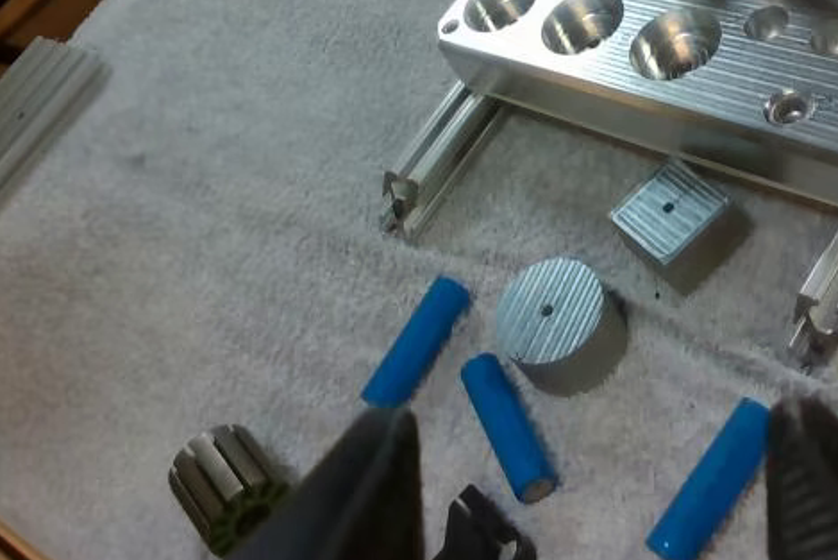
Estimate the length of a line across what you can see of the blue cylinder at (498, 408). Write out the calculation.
Actual size ≈ 6.5 cm
Endpoints: (475, 359), (541, 498)
Size in the image = √((541 − 475)² + (498 − 359)²) = 154 px
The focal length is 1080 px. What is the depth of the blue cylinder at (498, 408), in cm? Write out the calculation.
Depth = focal length × actual size / size in the image = 1080 × 6.5 / 154 = 45.6 cm
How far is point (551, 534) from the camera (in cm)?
41.8
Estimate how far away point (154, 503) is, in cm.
50.6
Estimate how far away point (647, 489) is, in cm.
41.4
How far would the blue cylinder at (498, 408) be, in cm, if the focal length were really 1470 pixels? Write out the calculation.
Depth = focal length × actual size / size in the image = 1470 × 6.5 / 154 = 62.0 cm
